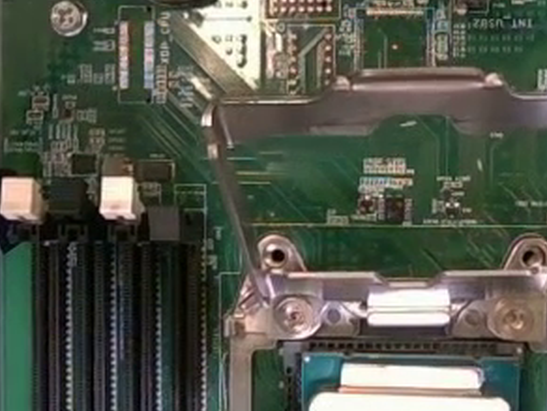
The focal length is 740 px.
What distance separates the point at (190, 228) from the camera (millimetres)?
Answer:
The distance from the camera to the point at (190, 228) is 163 millimetres.
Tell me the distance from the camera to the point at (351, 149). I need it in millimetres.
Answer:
Along the camera's viewing axis, the point at (351, 149) is 162 millimetres out.
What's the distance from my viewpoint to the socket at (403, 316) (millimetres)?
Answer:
Seen from the camera, the socket at (403, 316) lies at a depth of 153 millimetres.
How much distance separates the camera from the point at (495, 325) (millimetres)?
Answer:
In camera coordinates, the point at (495, 325) has a depth of 152 millimetres.
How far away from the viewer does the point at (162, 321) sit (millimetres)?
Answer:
The point at (162, 321) appears at a camera distance of 165 millimetres.
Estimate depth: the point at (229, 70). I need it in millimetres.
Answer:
In camera coordinates, the point at (229, 70) has a depth of 166 millimetres.
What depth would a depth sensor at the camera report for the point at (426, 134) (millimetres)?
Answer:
From where the picture was taken, the point at (426, 134) is about 160 millimetres away.
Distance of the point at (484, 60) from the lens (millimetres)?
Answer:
The distance between the lens and the point at (484, 60) is 158 millimetres.
